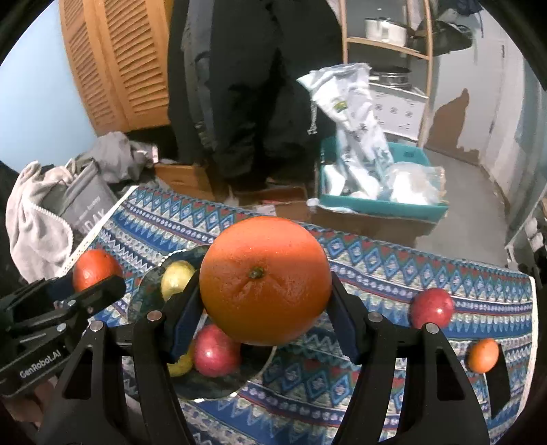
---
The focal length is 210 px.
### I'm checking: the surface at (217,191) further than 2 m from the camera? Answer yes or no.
no

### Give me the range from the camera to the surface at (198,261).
0.348 m

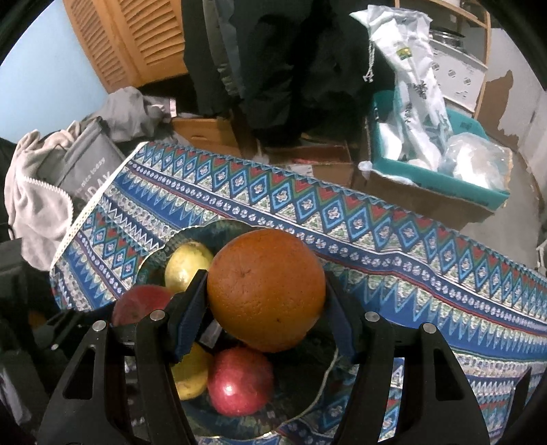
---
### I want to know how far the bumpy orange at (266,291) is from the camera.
0.088 m

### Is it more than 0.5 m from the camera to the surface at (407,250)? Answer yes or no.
no

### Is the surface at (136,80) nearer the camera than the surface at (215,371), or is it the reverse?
the surface at (215,371)

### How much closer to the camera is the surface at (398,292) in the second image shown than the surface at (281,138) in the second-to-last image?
0.406 m

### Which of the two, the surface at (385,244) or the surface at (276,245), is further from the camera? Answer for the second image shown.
the surface at (385,244)

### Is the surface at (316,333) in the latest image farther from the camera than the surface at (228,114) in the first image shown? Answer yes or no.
no

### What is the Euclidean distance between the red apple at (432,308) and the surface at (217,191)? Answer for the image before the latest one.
0.878 m

